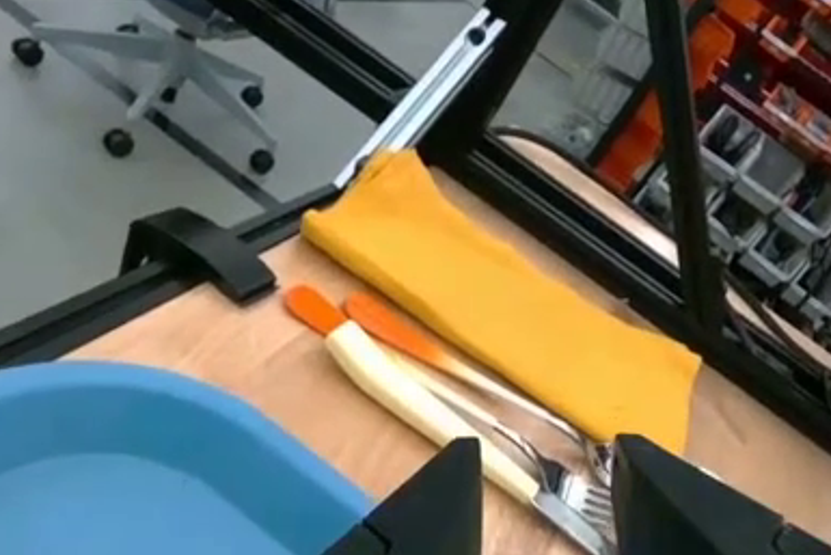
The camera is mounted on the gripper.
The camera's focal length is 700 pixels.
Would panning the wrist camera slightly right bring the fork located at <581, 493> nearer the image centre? yes
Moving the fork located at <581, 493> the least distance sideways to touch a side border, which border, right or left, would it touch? right
